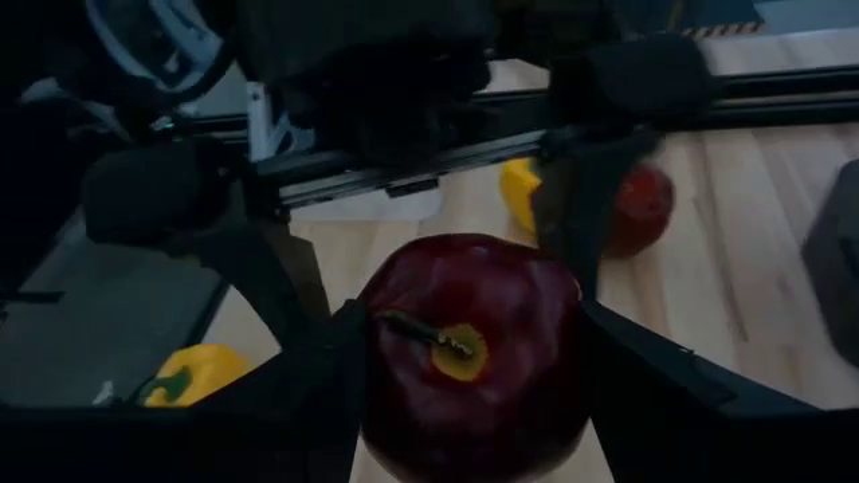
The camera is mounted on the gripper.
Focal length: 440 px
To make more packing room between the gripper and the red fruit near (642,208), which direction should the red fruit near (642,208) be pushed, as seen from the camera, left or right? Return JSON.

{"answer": "right"}

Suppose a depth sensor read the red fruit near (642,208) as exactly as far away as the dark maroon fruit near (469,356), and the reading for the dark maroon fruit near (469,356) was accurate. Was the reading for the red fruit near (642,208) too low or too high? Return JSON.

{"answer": "too low"}

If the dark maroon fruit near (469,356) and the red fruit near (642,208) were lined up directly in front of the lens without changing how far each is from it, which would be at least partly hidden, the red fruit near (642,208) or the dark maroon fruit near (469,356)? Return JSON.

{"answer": "the red fruit"}

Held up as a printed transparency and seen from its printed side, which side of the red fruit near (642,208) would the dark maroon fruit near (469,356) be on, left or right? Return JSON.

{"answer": "left"}

